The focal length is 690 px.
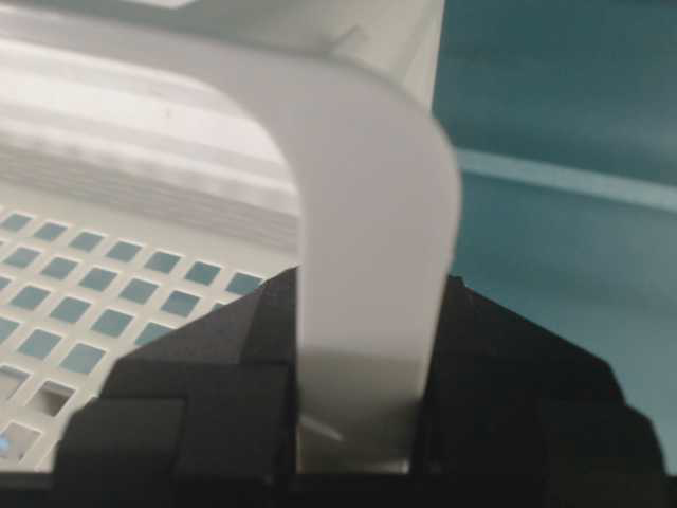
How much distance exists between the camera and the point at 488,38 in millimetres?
351

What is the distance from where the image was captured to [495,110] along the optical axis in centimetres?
36.9

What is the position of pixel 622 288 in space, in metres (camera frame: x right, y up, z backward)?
(0.169, -0.014, -0.402)

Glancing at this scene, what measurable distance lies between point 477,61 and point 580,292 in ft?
0.497

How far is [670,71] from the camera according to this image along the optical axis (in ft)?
1.101

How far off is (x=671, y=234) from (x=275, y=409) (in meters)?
0.348

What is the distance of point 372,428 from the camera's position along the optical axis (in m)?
0.104

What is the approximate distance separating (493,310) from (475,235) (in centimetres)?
29.6

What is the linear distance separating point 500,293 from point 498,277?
11 mm

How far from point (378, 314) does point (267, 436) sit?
0.073ft

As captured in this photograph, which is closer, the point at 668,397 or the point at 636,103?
the point at 636,103

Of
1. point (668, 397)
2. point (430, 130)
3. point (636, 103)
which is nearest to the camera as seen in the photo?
point (430, 130)

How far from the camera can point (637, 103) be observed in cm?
34.7

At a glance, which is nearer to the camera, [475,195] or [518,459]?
[518,459]

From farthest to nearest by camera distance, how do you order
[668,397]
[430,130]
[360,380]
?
[668,397]
[360,380]
[430,130]

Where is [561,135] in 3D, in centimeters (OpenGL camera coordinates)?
(12.1, 6.8, -36.6)

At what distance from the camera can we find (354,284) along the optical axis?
3.63 inches

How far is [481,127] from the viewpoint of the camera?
37.6 cm

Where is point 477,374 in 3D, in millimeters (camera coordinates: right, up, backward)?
(21, -16, -99)

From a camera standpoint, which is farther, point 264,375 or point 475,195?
point 475,195

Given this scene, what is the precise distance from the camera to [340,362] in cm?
9.9

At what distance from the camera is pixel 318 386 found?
10.2 cm

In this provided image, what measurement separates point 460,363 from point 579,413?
0.018 metres
